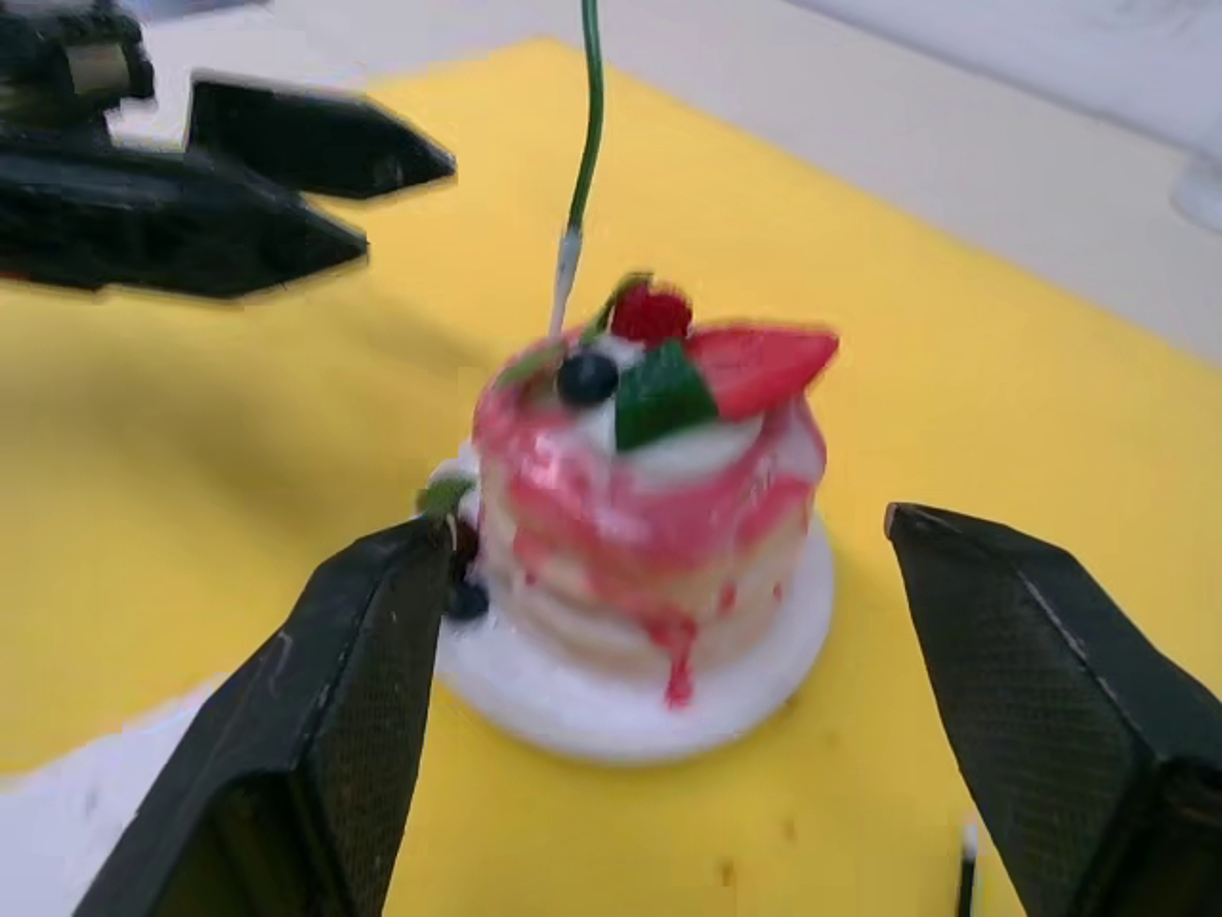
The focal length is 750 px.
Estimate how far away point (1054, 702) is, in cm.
6.7
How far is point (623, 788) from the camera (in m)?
0.188
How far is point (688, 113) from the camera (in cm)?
45.6
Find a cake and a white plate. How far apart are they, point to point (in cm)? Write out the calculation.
Cake: pixel (652, 449), depth ≈ 16.4 cm
White plate: pixel (558, 705), depth ≈ 18.7 cm
Offset across the image ≈ 6.7 cm
Depth offset = 18.7 − 16.4 = 2.3 cm
Distance = √(offset across the image² + depth offset²) = √(6.7² + 2.3²) = 7.1 cm
